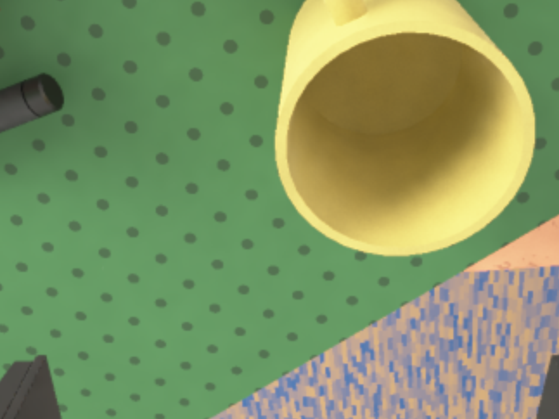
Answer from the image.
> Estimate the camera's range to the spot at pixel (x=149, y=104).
~10.5 in.
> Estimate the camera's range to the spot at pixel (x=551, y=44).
~9.6 in.
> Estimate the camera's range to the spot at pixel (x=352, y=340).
~46.3 in.
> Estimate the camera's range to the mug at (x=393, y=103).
~10.1 in.
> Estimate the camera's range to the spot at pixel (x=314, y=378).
~48.4 in.
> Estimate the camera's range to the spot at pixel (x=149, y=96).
~10.4 in.
